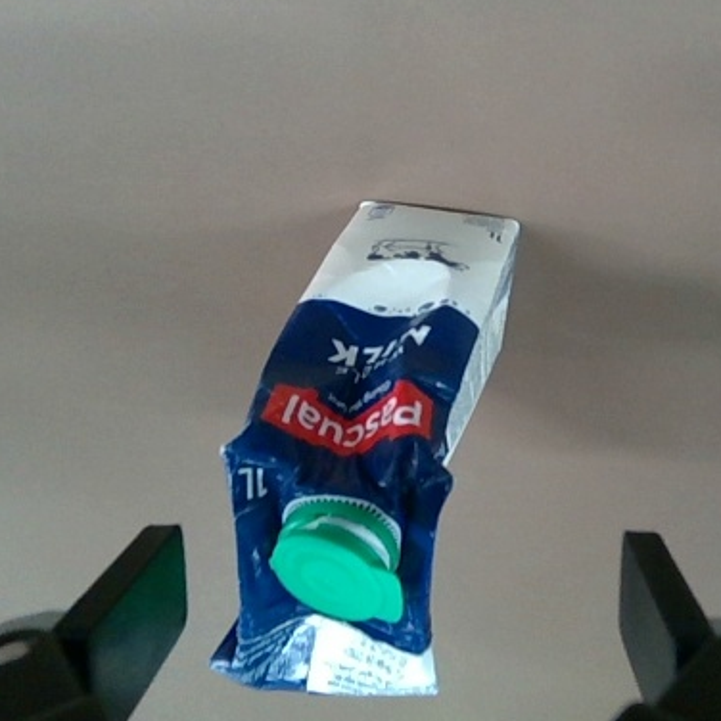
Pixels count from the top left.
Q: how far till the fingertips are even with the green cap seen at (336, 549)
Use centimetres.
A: 0.8 centimeters.
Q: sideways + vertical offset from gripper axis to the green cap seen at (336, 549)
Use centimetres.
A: Left by 1.8 centimeters, then down by 0.4 centimeters.
